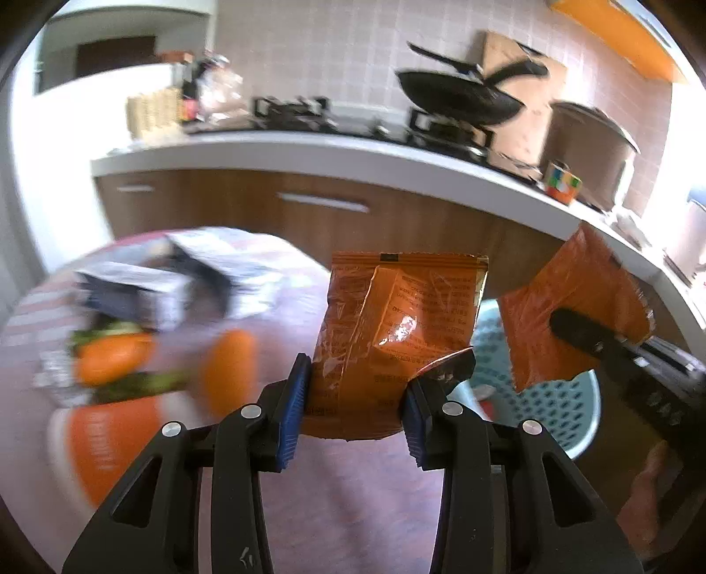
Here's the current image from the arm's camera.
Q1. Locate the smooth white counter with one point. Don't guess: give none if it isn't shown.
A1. (309, 149)

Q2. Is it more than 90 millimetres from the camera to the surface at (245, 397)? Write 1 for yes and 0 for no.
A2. 1

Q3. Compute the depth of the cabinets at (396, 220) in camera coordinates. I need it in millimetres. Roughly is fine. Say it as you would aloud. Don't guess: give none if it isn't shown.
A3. Four hundred eighteen millimetres.

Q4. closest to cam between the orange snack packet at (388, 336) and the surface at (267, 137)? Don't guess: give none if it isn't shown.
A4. The orange snack packet at (388, 336).

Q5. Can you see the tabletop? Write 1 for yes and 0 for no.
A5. 1

